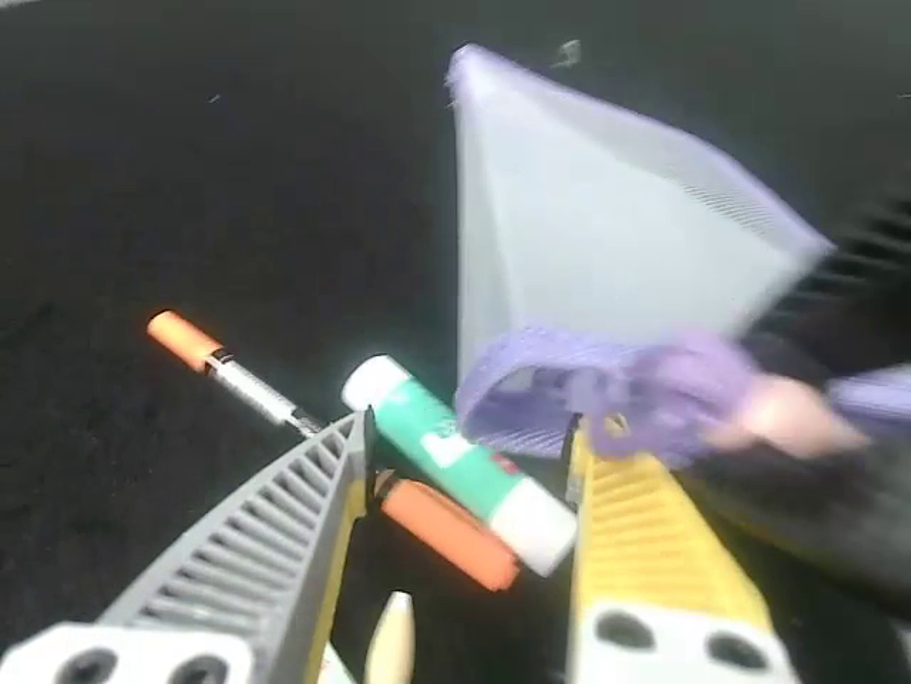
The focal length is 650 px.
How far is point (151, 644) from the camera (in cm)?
6.9
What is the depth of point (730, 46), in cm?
40.3
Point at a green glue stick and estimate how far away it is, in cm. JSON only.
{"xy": [520, 512], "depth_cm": 19.2}
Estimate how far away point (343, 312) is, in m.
0.25
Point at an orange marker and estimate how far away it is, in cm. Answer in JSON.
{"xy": [434, 519], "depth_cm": 19.6}
